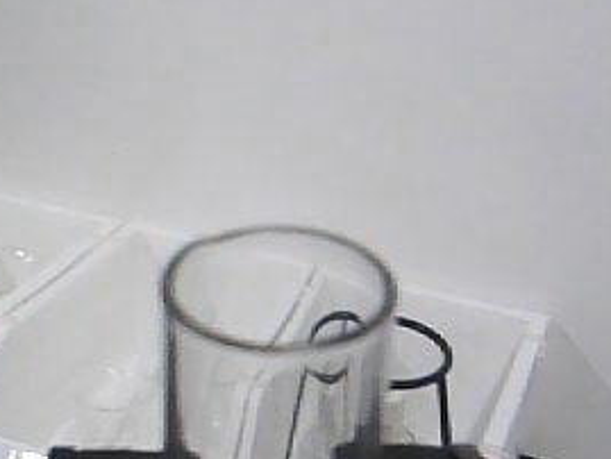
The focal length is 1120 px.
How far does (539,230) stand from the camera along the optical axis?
76.1 cm

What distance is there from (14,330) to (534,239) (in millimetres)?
350

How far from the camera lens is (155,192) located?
0.851 m

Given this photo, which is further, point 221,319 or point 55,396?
point 55,396

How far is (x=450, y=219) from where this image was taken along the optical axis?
30.71 inches

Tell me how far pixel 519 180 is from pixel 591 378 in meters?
0.152

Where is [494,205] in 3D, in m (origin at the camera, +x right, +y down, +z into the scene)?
(0.127, -0.016, 0.766)

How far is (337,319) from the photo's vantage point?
10.9 centimetres

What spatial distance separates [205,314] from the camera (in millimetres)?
111

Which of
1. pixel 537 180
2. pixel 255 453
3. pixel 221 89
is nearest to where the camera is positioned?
pixel 255 453

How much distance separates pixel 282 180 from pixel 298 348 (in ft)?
2.337

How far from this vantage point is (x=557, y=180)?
74.5 centimetres

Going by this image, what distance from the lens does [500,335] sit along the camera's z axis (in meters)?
0.780

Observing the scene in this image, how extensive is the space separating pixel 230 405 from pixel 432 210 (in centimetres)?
68.6

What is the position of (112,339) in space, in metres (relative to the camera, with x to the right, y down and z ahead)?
(-0.144, 0.083, 0.833)

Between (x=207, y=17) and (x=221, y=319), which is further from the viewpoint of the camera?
(x=207, y=17)

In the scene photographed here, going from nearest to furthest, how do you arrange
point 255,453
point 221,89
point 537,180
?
point 255,453, point 537,180, point 221,89

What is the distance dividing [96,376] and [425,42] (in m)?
0.337

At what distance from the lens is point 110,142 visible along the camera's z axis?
2.777 ft

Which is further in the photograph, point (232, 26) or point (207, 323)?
point (232, 26)

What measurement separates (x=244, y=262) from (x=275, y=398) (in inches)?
0.56

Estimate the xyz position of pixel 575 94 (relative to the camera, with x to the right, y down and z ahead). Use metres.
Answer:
(0.170, -0.085, 0.719)

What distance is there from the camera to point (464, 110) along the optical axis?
29.40 inches
